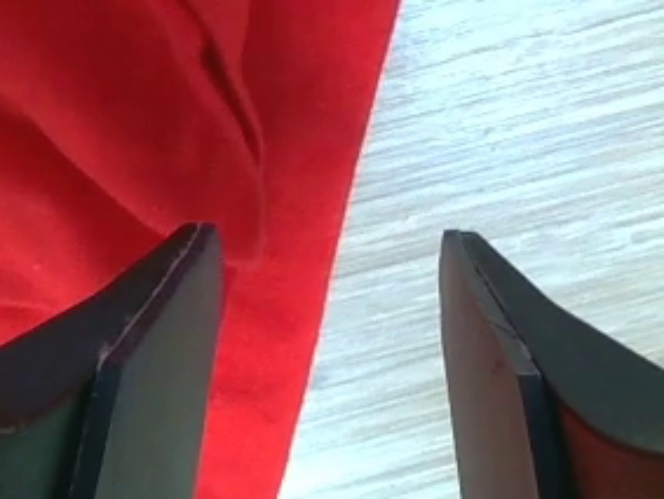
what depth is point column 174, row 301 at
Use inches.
4.5 in
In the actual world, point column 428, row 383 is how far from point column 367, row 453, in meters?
0.024 m
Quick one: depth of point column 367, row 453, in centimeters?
22.5 cm
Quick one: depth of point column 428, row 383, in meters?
0.217 m
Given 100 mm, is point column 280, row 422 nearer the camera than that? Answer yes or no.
no
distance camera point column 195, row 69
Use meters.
0.158 m
